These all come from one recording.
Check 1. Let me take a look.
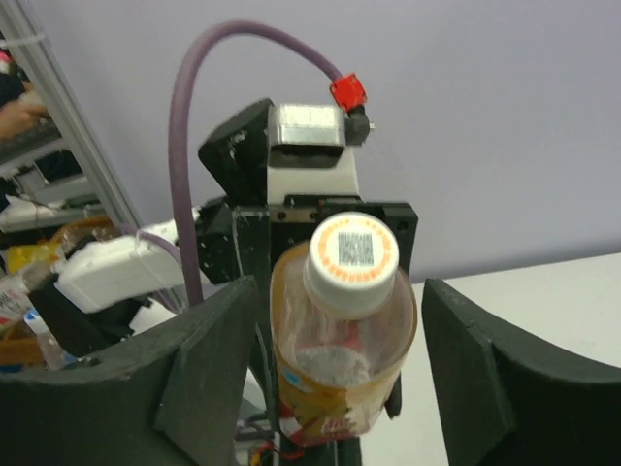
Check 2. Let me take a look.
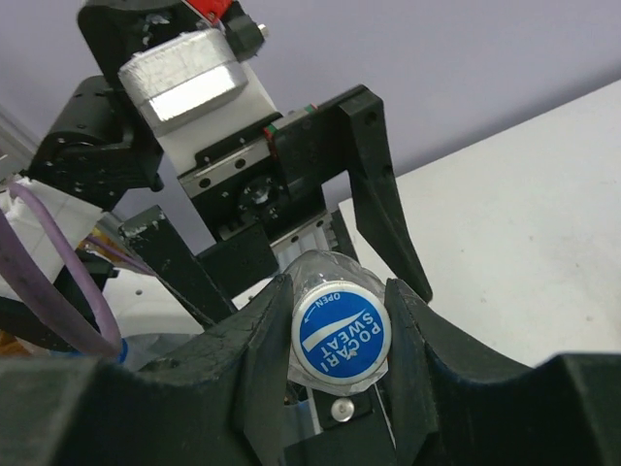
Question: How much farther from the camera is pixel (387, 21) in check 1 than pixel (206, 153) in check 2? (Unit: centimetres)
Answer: 32.9 centimeters.

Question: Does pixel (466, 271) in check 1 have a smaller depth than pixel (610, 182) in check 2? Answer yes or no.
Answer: No.

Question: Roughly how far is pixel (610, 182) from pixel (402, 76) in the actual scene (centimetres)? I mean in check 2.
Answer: 34.4 centimeters.

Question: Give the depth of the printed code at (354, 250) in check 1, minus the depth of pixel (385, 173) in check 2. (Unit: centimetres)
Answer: -10.2 centimeters.

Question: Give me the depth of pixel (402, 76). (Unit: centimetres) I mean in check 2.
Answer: 62.0 centimeters.

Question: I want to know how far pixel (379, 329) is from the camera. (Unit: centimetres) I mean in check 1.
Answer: 14.9 centimeters.

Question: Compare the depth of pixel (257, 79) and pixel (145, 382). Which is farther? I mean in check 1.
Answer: Pixel (257, 79).

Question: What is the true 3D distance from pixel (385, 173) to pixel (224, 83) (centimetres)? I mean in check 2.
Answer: 10.6 centimeters.

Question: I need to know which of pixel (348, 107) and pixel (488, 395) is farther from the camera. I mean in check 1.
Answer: Pixel (348, 107).

